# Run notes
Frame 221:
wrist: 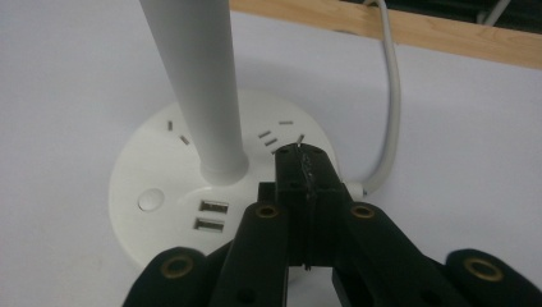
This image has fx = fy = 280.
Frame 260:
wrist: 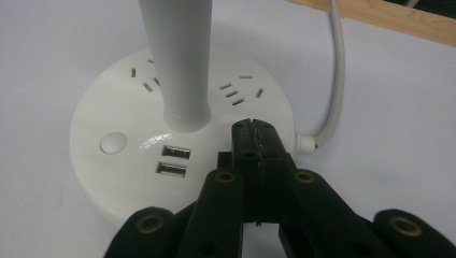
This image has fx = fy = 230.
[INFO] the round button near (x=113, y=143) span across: 1.2 cm
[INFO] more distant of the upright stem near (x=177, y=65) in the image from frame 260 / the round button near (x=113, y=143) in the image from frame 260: The round button
